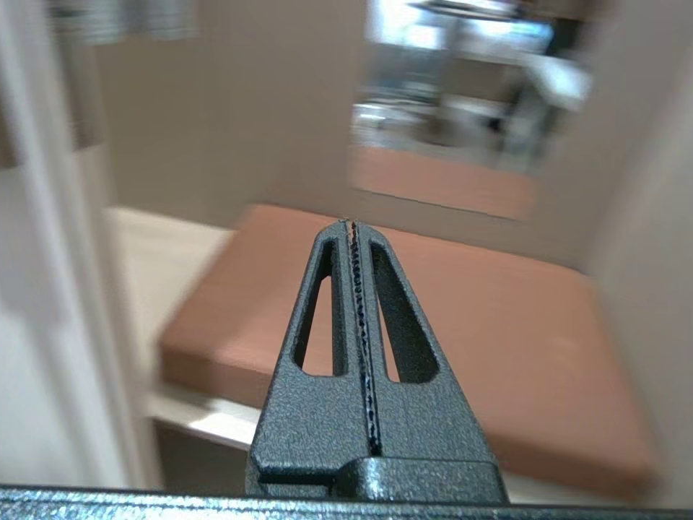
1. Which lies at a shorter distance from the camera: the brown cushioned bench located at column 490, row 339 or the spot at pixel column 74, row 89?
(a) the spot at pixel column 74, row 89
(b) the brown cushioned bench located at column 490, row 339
(a) the spot at pixel column 74, row 89
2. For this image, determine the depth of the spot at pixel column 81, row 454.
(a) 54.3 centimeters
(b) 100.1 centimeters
(a) 54.3 centimeters
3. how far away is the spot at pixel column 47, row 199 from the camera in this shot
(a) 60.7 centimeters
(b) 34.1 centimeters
(b) 34.1 centimeters
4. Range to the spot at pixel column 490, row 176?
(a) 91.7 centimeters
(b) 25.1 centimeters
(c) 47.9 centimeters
(a) 91.7 centimeters
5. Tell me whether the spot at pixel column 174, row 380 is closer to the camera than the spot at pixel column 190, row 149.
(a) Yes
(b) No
(a) Yes
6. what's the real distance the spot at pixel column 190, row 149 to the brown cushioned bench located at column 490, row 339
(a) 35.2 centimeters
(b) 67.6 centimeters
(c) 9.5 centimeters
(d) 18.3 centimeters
(b) 67.6 centimeters
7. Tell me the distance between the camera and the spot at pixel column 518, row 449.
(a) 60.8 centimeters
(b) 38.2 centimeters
(a) 60.8 centimeters
